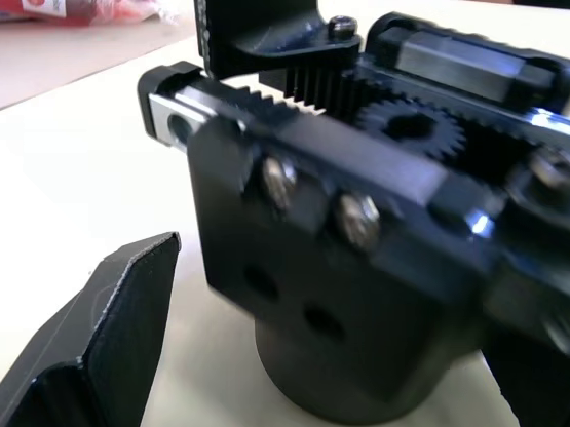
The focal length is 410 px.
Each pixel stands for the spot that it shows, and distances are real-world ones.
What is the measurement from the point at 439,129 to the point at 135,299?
0.06 meters

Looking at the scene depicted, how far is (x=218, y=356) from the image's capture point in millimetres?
96

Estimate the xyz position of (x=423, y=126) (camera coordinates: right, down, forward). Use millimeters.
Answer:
(22, -14, 64)

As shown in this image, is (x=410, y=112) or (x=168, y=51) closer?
(x=410, y=112)

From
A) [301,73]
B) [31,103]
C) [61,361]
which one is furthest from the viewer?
[31,103]

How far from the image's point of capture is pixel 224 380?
9.2cm

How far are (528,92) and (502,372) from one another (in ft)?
0.17

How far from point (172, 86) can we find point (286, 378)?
0.07 meters

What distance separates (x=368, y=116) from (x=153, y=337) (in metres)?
0.06

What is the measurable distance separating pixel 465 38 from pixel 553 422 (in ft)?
0.22

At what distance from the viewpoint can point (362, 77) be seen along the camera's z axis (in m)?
0.07

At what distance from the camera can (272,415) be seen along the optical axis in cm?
8.7

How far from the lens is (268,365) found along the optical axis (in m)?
0.09

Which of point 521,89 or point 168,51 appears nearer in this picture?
point 521,89

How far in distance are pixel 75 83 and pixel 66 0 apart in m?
0.14

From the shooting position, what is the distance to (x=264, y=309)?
0.07 metres

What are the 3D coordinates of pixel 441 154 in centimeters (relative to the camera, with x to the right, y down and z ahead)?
(2.3, -0.9, 5.9)

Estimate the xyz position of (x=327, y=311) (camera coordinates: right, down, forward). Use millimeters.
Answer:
(6, 15, 60)

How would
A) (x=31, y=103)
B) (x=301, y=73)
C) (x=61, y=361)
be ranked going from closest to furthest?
(x=61, y=361) → (x=301, y=73) → (x=31, y=103)

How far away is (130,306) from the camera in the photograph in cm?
6.8

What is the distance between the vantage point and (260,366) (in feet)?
0.31

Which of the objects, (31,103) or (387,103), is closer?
(387,103)

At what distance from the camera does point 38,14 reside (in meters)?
0.32
